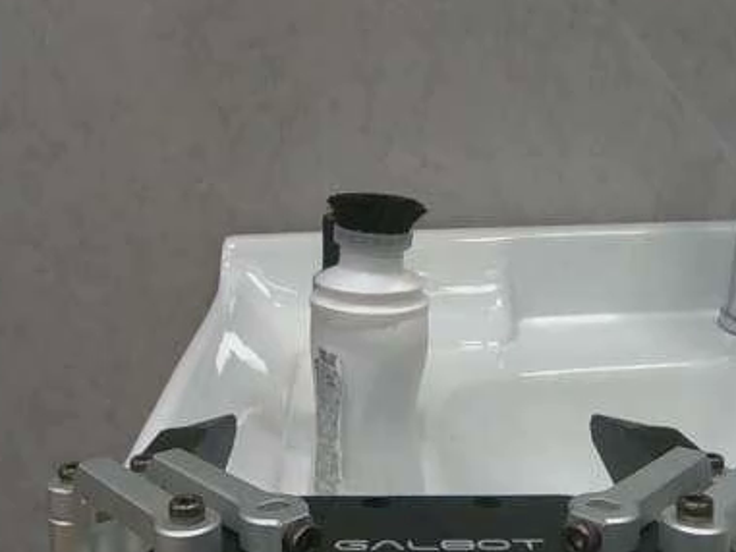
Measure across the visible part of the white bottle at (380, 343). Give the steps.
Actual size ≈ 3.9 cm
Edges: (311, 343), (427, 343)
Size in pixels = 427 - 311 = 116 px
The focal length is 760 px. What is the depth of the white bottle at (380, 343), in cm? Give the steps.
Distance = focal length · actual size / size in pixels = 760 · 3.9 / 116 = 25.6 cm
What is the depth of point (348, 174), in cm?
60.3
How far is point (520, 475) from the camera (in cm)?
48.3
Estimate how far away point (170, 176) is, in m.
0.599
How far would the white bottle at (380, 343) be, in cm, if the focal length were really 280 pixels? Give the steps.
Distance = focal length · actual size / size in pixels = 280 · 3.9 / 116 = 9.4 cm
